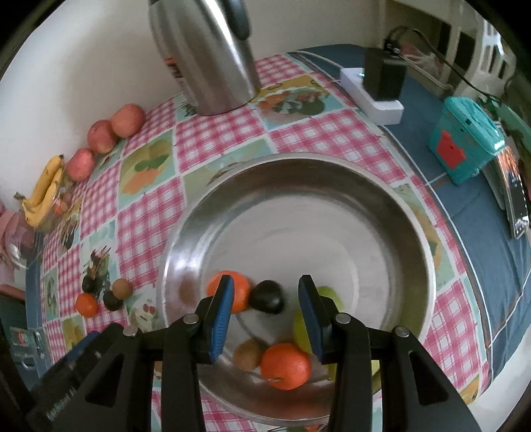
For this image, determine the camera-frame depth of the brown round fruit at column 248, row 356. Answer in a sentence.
The distance from the camera to the brown round fruit at column 248, row 356 is 14.0 cm.

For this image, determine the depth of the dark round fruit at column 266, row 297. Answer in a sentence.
The distance from the camera to the dark round fruit at column 266, row 297 is 14.8 cm.

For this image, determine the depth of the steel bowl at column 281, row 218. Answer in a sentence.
The distance from the camera to the steel bowl at column 281, row 218 is 19.0 cm.

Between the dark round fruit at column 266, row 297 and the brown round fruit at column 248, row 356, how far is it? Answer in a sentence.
As the crow flies, the brown round fruit at column 248, row 356 to the dark round fruit at column 266, row 297 is 5.3 cm.

